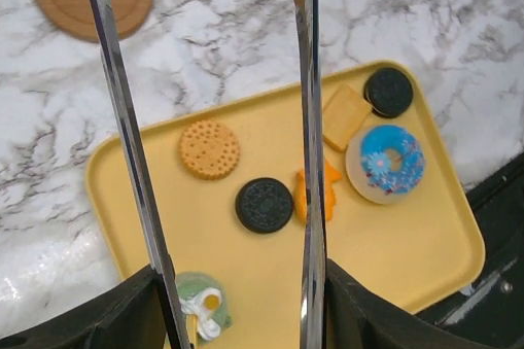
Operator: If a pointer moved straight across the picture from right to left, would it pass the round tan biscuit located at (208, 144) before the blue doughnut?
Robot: no
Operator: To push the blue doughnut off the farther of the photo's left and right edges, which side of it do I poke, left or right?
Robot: right
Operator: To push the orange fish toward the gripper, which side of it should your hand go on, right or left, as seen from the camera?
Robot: right
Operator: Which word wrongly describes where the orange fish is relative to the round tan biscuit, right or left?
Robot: left
